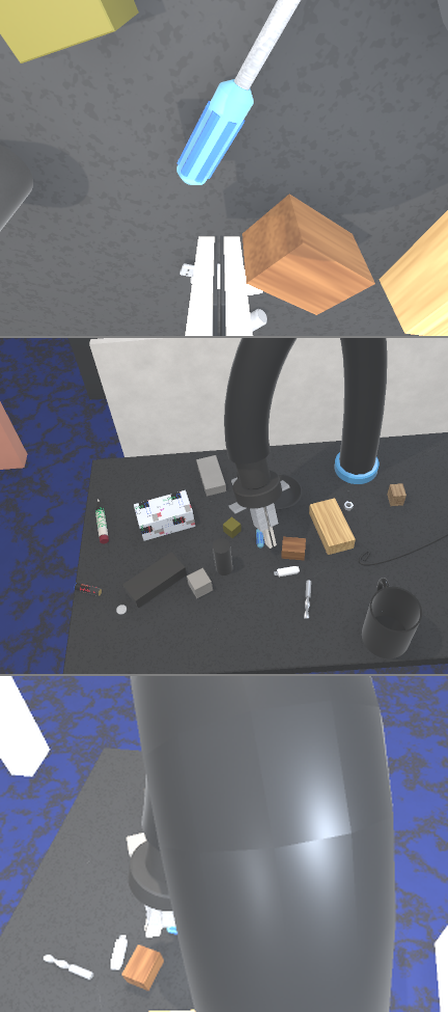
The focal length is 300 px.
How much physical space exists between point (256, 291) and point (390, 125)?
0.346 ft

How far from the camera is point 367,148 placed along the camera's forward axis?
115 mm

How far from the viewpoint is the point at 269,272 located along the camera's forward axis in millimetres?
116

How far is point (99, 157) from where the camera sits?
0.116 meters

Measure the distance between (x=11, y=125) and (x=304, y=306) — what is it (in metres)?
0.139

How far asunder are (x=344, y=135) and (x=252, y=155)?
1.38 inches

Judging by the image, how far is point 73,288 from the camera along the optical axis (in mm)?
169

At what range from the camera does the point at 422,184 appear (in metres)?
0.126

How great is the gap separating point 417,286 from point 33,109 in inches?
7.11

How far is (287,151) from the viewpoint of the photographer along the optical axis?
11.5 centimetres

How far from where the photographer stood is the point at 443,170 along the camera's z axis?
0.121 meters

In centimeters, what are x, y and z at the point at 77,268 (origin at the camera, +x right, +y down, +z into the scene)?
(-7.9, 5.5, 15.8)

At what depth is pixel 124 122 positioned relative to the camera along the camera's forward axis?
0.350ft

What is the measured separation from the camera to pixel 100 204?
0.130 m

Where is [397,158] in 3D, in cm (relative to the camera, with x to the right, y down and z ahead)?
(6.8, -0.4, 11.8)

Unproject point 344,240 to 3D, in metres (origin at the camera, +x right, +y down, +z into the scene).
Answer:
(0.053, 0.032, 0.131)
